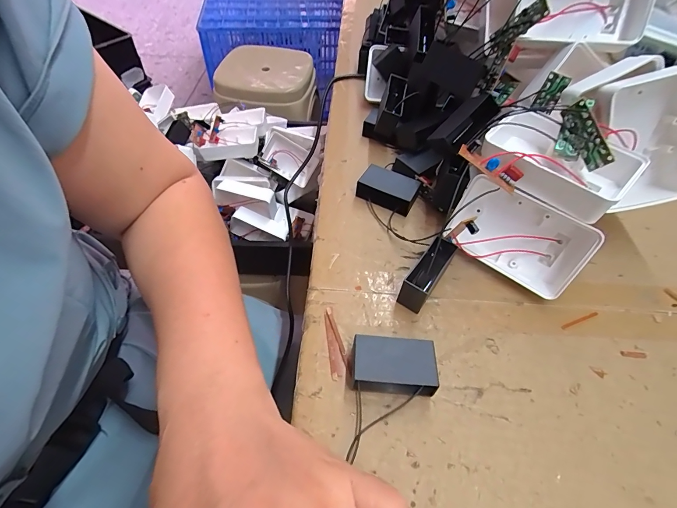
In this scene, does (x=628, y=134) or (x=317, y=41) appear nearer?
(x=628, y=134)

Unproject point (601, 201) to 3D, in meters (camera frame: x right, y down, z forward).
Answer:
(0.156, -0.031, 0.208)

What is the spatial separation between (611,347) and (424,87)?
0.836 ft

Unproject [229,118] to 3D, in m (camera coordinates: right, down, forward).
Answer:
(-0.188, -0.234, 0.604)

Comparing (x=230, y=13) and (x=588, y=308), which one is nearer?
(x=588, y=308)

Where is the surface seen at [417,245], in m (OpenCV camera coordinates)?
(0.062, -0.007, 0.274)

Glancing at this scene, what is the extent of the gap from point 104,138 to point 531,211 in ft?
0.925

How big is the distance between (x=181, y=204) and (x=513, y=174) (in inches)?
8.98

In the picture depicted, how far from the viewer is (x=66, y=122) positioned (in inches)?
6.81

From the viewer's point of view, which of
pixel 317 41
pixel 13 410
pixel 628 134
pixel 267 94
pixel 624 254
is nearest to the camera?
pixel 13 410

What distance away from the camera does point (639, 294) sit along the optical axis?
262mm

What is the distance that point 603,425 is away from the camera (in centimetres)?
20.5

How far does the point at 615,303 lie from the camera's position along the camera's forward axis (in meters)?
0.256

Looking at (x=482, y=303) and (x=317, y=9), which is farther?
(x=317, y=9)

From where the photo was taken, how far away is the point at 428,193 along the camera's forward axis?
30.4 centimetres

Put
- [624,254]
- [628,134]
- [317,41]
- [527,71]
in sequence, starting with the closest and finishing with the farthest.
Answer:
[628,134], [624,254], [527,71], [317,41]

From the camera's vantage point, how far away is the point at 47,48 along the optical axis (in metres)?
0.163

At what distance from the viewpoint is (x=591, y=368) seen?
225mm

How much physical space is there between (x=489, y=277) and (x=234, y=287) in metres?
0.184

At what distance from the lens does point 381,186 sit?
0.293 metres

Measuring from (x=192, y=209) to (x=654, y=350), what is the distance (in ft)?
1.090

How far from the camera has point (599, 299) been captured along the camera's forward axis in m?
0.257

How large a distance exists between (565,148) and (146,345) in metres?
0.365
